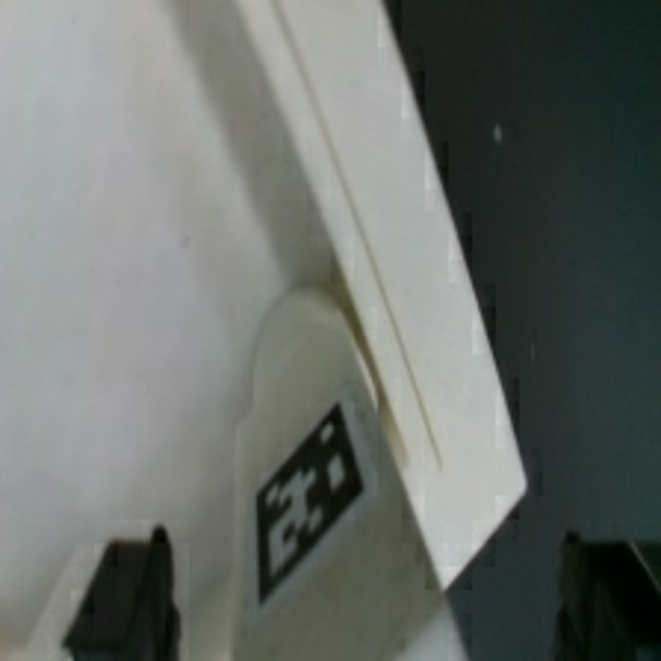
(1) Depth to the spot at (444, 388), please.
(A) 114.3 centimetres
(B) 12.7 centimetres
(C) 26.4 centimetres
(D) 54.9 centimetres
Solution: B
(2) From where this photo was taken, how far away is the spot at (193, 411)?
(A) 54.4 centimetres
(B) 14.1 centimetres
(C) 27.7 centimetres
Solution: B
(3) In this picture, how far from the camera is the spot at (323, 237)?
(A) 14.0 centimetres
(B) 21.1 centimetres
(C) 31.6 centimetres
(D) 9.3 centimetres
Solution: A
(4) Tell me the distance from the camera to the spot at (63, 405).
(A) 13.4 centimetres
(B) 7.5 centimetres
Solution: A
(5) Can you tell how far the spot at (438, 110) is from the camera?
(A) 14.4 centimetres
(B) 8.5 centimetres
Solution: A
